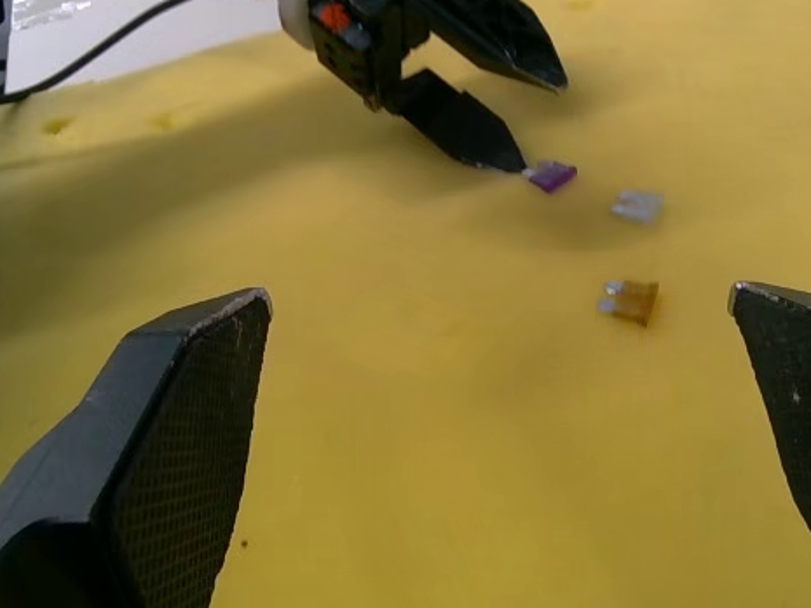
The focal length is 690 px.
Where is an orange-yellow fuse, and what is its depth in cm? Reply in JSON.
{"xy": [628, 300], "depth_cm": 24.1}
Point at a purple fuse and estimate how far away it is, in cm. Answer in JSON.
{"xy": [552, 175], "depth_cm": 29.7}
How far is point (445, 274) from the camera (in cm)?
25.7
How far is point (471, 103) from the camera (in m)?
0.325
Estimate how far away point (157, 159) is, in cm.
32.9
